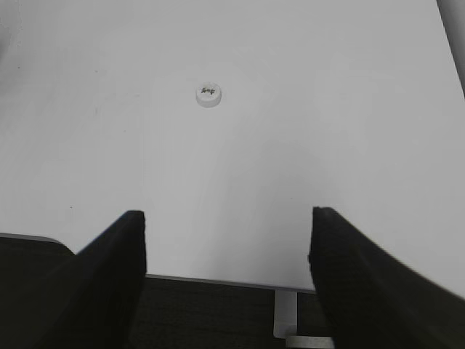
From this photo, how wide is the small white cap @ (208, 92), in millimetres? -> 29
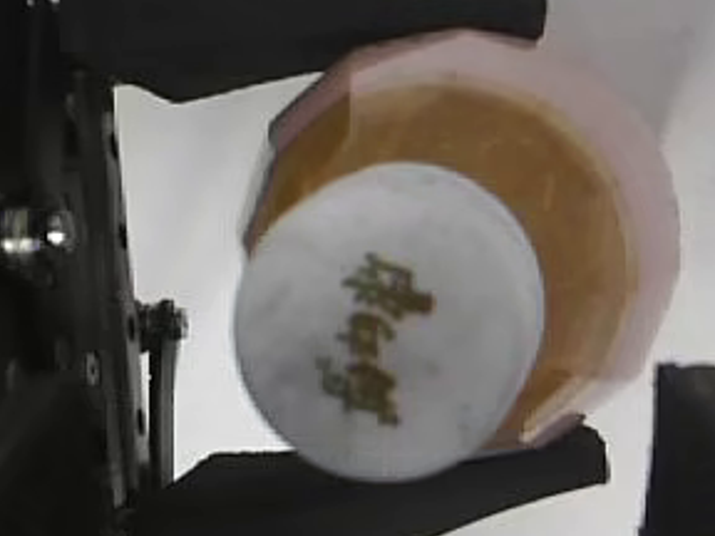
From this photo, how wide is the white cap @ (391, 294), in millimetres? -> 31
